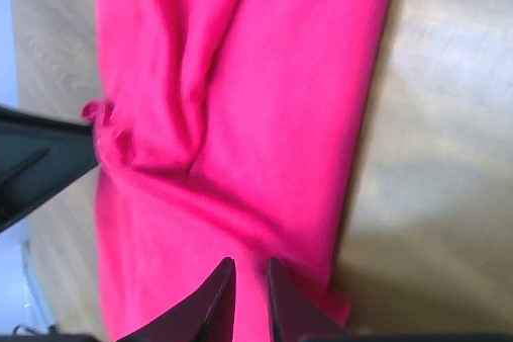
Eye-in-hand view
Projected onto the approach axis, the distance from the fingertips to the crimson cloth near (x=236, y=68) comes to 66 mm.
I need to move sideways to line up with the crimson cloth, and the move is 6 mm left.
